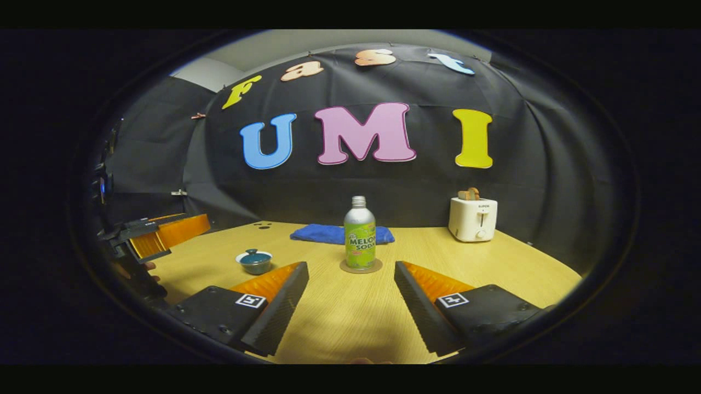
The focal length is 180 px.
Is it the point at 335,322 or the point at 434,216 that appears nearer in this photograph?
the point at 335,322

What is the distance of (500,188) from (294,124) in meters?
0.95

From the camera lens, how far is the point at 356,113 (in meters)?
0.62

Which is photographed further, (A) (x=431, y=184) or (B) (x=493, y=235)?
(A) (x=431, y=184)

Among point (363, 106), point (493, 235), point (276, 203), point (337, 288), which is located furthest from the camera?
point (276, 203)

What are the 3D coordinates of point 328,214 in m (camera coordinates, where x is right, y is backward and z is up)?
(-0.101, -0.763, -0.066)

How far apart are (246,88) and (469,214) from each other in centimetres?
124.4

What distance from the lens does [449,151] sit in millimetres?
573

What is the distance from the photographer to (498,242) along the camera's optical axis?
1.395ft

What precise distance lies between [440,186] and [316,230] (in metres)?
0.52

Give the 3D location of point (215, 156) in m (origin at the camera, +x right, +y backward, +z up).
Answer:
(-0.755, -0.718, 0.282)

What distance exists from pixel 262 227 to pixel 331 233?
1.246ft

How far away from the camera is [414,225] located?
27.47 inches

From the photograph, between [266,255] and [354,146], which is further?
[354,146]

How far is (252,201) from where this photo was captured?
79.1cm

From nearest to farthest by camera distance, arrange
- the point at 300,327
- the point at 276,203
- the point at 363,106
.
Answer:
the point at 300,327, the point at 363,106, the point at 276,203

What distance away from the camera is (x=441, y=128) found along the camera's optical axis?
0.56 m

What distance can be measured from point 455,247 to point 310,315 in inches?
17.95

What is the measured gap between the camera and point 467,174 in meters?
0.58

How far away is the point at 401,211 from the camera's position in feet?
2.27

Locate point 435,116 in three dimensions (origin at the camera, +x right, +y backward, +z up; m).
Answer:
(0.328, -0.551, 0.376)

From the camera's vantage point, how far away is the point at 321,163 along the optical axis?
69.5 cm

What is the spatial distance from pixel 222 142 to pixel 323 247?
848 mm
